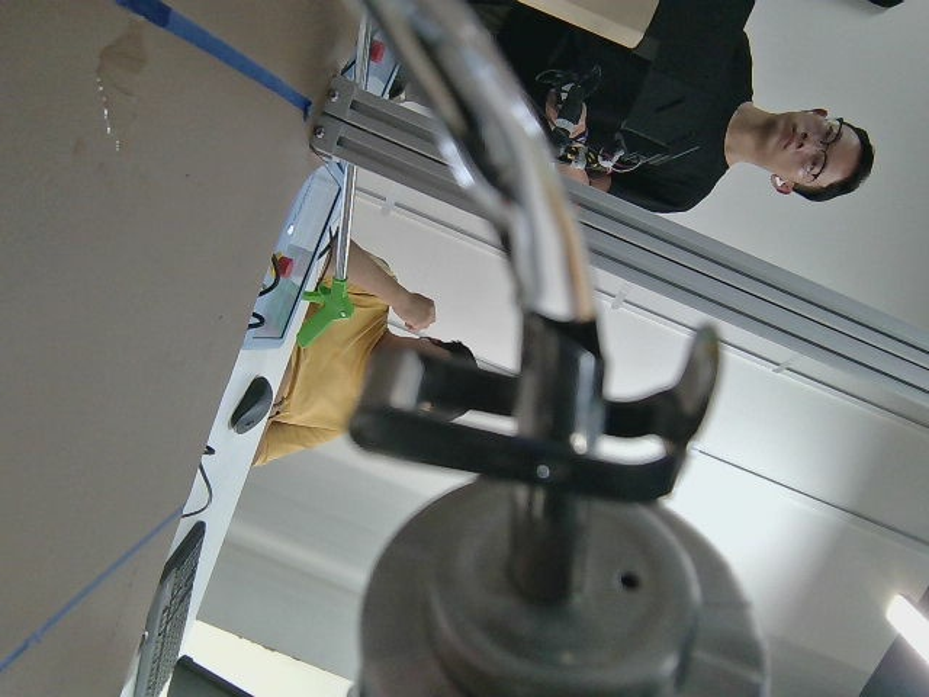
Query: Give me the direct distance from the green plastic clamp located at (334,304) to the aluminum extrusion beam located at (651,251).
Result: approximately 632 mm
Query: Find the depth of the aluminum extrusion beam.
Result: approximately 580 mm
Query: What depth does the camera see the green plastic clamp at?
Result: approximately 1089 mm
